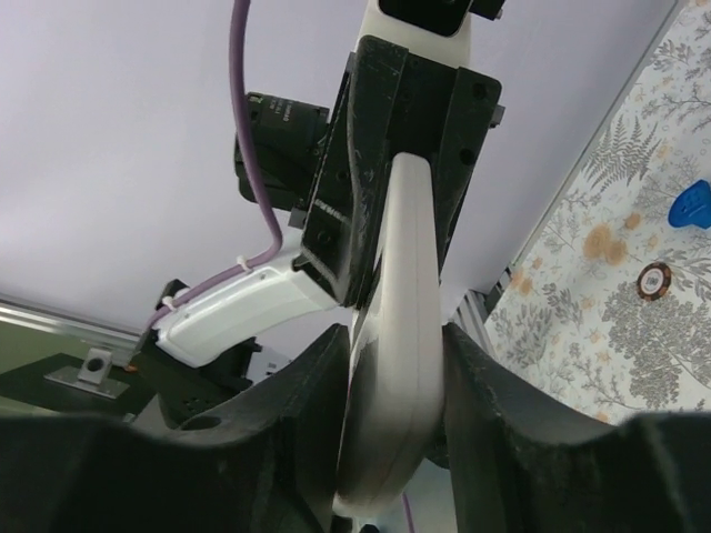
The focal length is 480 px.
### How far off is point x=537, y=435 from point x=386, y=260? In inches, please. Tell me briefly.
Point x=537, y=435 lies at a distance from point x=386, y=260 of about 3.3 inches.

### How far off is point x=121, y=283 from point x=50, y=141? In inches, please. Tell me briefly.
Point x=121, y=283 lies at a distance from point x=50, y=141 of about 9.5 inches.

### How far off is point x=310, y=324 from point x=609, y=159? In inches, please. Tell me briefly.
Point x=310, y=324 lies at a distance from point x=609, y=159 of about 21.8 inches.

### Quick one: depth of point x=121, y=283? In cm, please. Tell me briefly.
Relative to the camera, point x=121, y=283 sits at a depth of 83.7 centimetres.

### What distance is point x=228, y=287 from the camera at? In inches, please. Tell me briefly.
Point x=228, y=287 has a depth from the camera of 16.3 inches.

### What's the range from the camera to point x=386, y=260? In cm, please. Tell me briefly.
Measured from the camera, point x=386, y=260 is 13.9 centimetres away.

